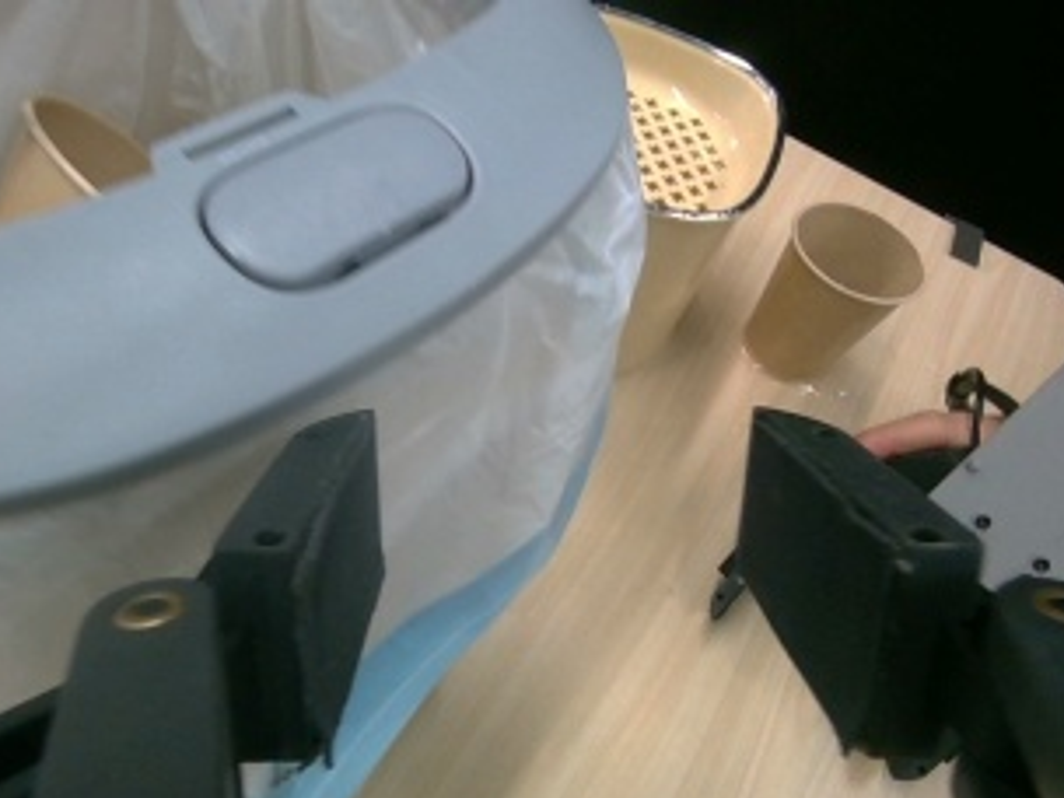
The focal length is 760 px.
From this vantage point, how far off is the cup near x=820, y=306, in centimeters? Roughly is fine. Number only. 39
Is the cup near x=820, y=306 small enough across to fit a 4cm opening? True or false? False
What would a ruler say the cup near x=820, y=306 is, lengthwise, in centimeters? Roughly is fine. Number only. 10
